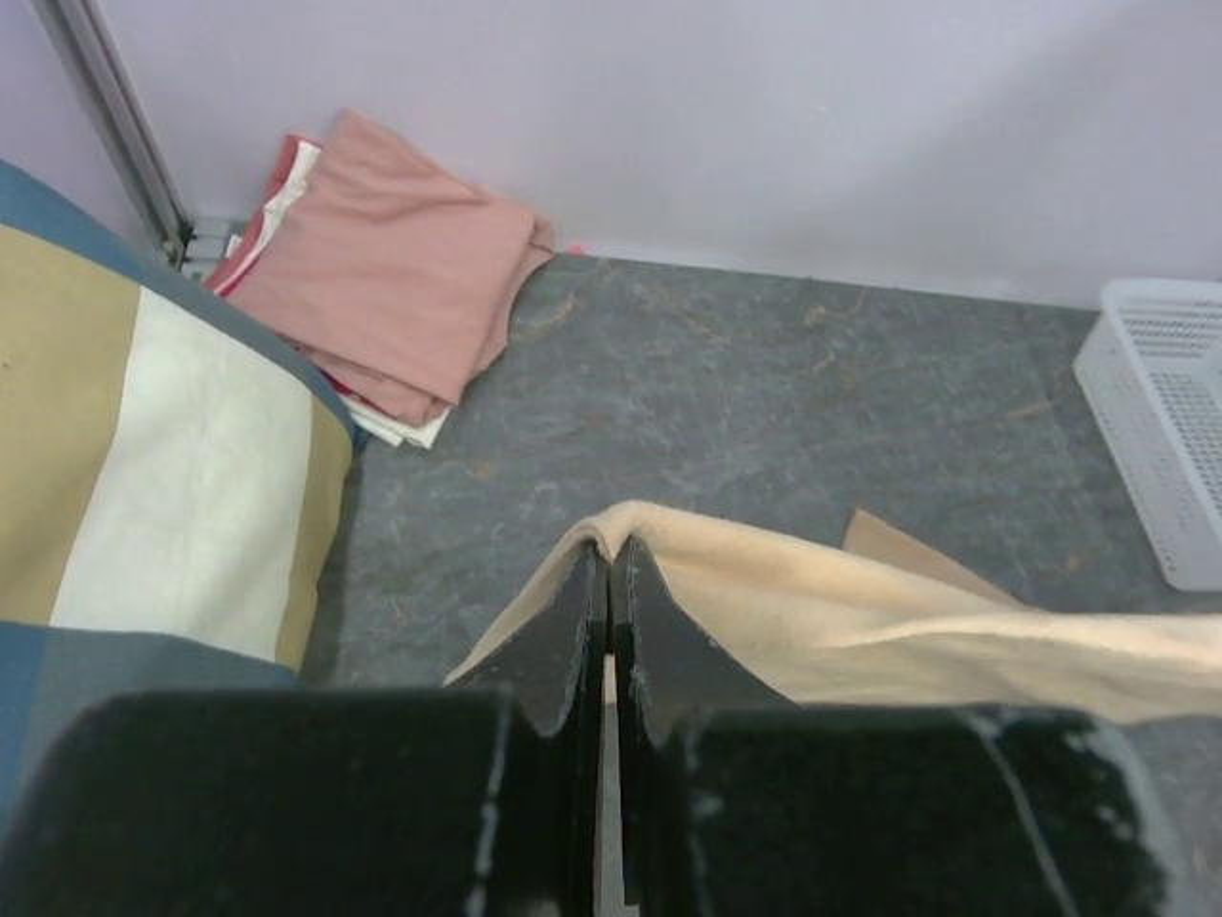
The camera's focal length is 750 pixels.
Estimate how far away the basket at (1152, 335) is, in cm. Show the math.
Real size ~ 27.5 cm
Edge pixels: (1148, 281), (1148, 535)
Apparent size = 535 - 281 = 254 px
Distance from the camera = focal length * real size / apparent size = 750 * 27.5 / 254 = 81.2 cm
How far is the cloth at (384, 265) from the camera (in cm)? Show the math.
Real size ~ 22.3 cm
Edge pixels: (292, 208), (506, 341)
Apparent size = sqrt((506 - 292)**2 + (341 - 208)**2) = 252 px
Distance from the camera = focal length * real size / apparent size = 750 * 22.3 / 252 = 66.4 cm
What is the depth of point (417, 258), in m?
0.67
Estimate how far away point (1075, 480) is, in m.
0.78
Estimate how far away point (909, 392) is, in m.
0.79
